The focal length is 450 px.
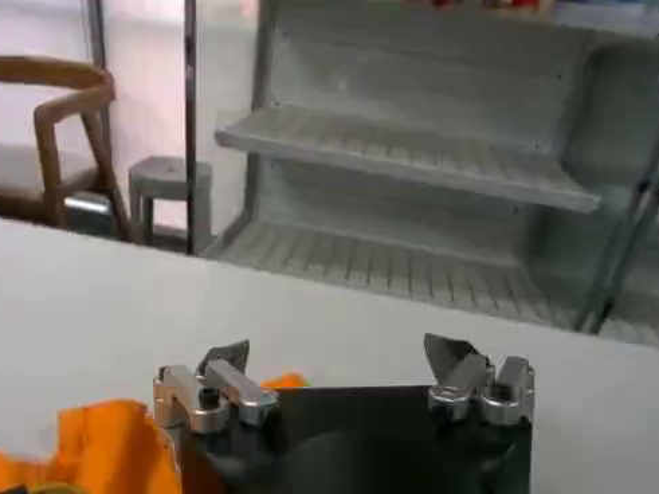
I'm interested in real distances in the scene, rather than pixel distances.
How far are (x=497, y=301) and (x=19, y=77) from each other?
171.0cm

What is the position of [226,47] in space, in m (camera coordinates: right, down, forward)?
(-0.248, -0.476, 1.069)

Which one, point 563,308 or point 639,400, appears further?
point 563,308

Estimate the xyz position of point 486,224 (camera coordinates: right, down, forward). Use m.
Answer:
(0.493, -0.069, 1.394)

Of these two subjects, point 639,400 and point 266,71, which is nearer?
point 639,400

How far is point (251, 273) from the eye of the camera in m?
0.39

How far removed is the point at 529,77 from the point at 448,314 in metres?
1.10

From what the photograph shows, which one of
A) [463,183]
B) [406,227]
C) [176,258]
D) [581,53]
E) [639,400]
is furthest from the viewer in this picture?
[406,227]

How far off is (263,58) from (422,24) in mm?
460

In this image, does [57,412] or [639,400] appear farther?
[639,400]

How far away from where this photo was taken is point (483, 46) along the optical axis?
121.3cm

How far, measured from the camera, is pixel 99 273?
1.185 ft

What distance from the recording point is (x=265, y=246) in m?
1.35

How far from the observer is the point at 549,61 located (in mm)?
1201

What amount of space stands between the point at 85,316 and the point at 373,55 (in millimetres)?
1169

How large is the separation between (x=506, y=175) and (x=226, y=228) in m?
0.77

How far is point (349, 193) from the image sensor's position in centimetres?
143.5

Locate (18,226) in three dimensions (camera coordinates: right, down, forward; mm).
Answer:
(-291, -19, 413)

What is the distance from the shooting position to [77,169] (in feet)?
4.63

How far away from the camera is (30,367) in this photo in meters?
0.26

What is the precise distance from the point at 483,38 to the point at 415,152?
0.40 metres

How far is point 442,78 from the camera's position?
49.83 inches

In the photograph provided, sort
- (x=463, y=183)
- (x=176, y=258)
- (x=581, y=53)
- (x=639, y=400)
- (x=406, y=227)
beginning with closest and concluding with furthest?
(x=639, y=400) → (x=176, y=258) → (x=463, y=183) → (x=581, y=53) → (x=406, y=227)
